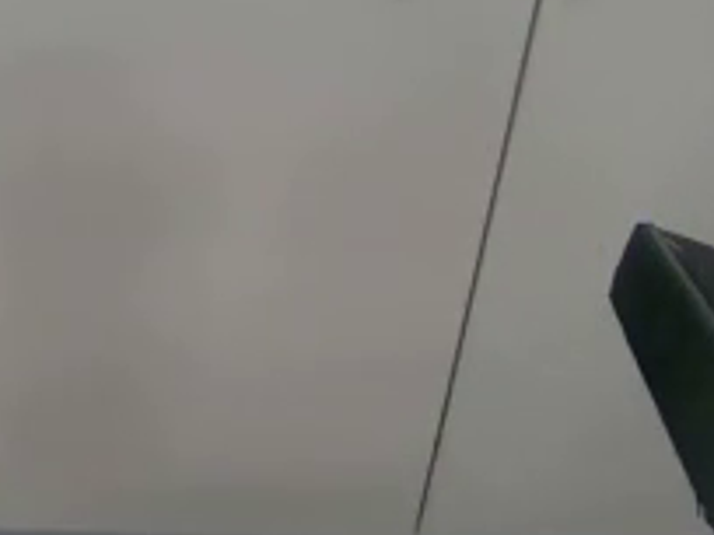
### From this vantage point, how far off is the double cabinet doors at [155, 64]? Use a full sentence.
The estimated depth of the double cabinet doors at [155, 64] from the camera is 546 mm.

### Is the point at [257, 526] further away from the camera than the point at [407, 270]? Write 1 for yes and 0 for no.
1

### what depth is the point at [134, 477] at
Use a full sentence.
Judging by eye, the point at [134, 477] is 713 mm from the camera.

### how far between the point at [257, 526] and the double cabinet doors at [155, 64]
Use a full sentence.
The direct distance between the point at [257, 526] and the double cabinet doors at [155, 64] works out to 346 mm.

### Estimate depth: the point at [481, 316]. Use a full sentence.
Relative to the camera, the point at [481, 316] sits at a depth of 679 mm.

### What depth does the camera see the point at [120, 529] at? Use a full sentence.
The z-distance from the camera to the point at [120, 529] is 739 mm.

